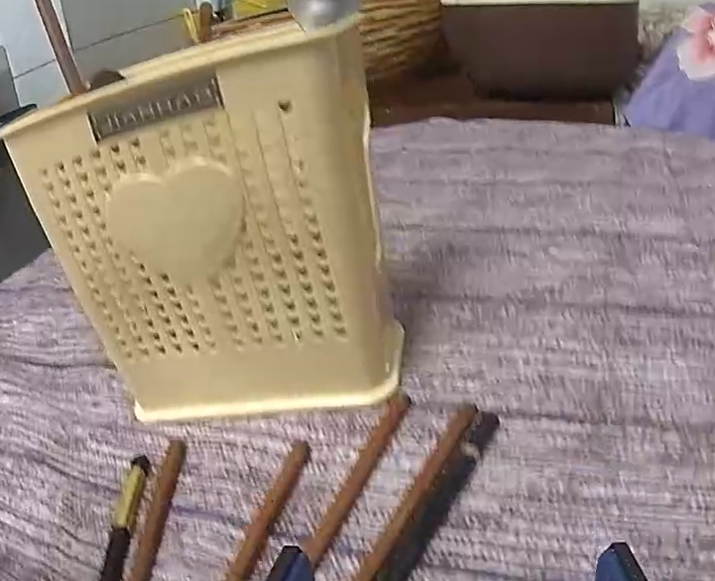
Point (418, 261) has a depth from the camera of 36 centimeters.
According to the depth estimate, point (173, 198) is 22 centimeters from the camera.
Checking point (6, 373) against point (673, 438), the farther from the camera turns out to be point (6, 373).
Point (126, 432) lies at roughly 28 centimeters from the camera.
